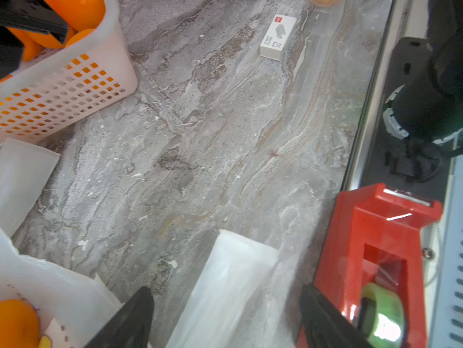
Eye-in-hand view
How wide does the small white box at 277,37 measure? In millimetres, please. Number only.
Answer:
31
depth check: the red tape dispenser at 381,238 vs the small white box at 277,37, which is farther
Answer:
small white box
